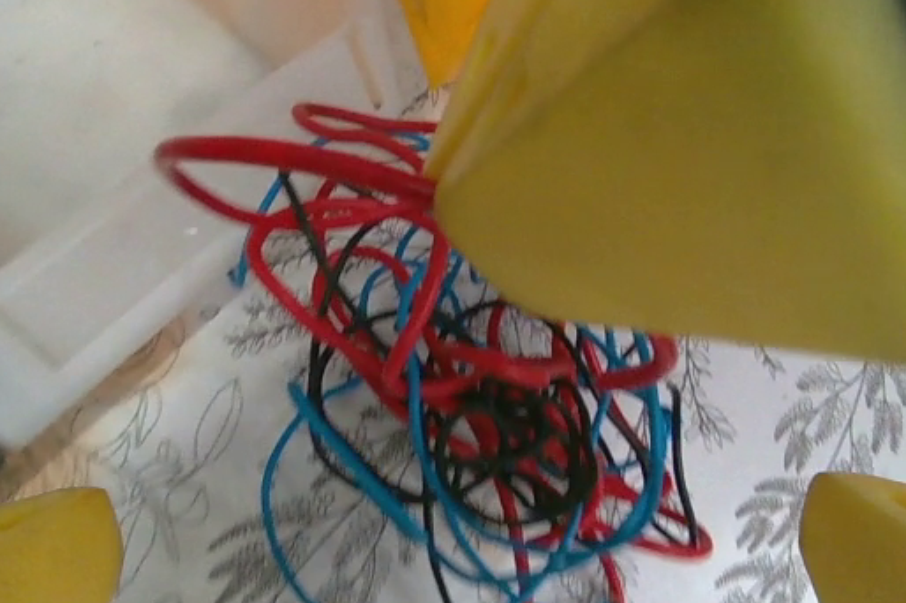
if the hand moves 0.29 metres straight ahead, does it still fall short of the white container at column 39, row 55 No.
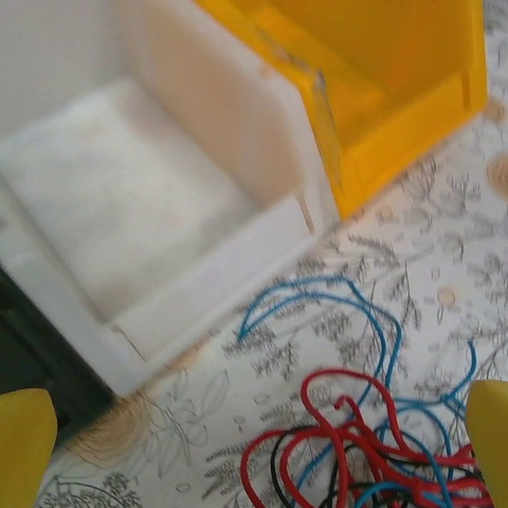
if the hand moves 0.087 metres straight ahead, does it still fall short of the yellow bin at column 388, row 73 Yes.
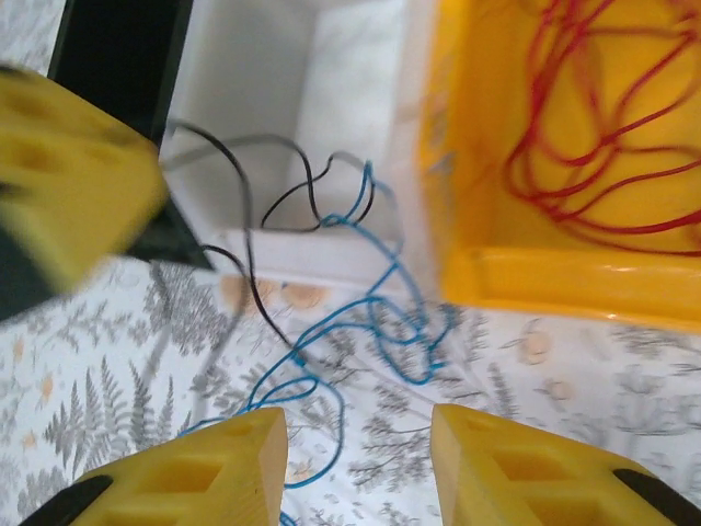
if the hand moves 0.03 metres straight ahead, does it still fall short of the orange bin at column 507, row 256 Yes.
